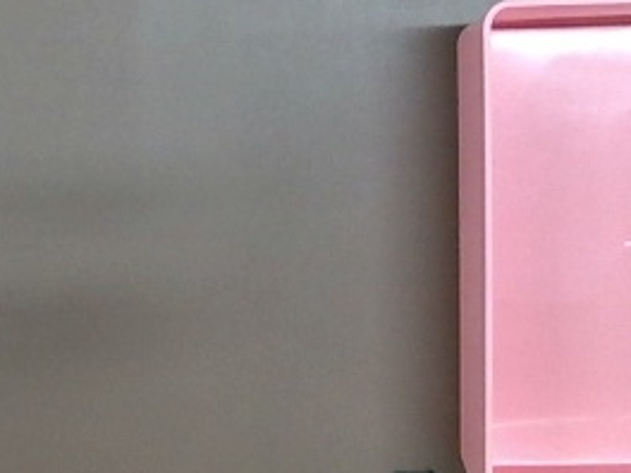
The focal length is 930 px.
Operator: Need depth of the spot at pixel (402, 3) from the camera.
Robot: 61.2 cm.
Operator: Estimate the camera's range to the spot at pixel (163, 10).
Robot: Around 60.0 cm.
Operator: Distance between the spot at pixel (163, 10) and the spot at pixel (249, 252) please
Robot: Close to 17.3 cm.
Operator: How far does the spot at pixel (70, 285) lie from the point of view of this shot?
Robot: The camera is 62.9 cm from the spot at pixel (70, 285).
